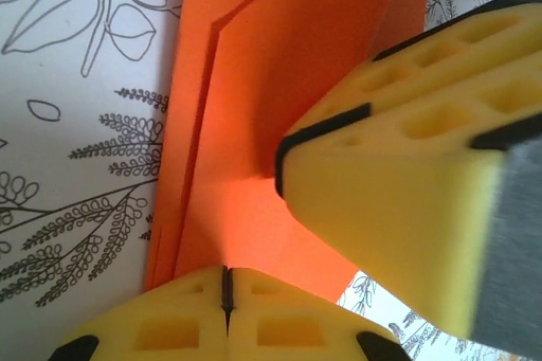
Sideways move to line up with the paper located at column 301, row 41, please.
1.7cm right
Along the gripper's pointing direction, how far is the fingertip plane from the paper located at column 301, row 41?
[1] 4.1cm [2] 2.6cm
[2]
Give the up/down error between the gripper's forward axis and the paper located at column 301, row 41, measured in the wrist camera view.
[1] 5.0cm up [2] 5.0cm down
[1]
